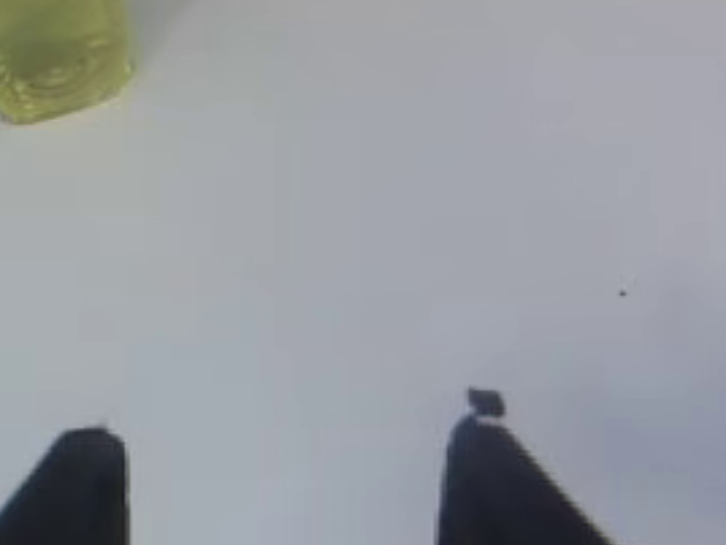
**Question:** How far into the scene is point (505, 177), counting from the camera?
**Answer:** Estimated at 48.1 centimetres.

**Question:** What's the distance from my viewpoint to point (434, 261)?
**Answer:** Point (434, 261) sits about 46.3 centimetres away.

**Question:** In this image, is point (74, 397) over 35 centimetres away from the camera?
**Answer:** Yes

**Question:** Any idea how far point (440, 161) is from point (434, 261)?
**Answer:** Somewhere around 4.2 centimetres.

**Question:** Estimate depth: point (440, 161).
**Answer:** I'd estimate 48.4 centimetres.

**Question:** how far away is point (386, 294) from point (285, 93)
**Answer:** It's about 9.3 centimetres.

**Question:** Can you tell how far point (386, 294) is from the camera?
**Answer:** I'd say 45.7 centimetres.

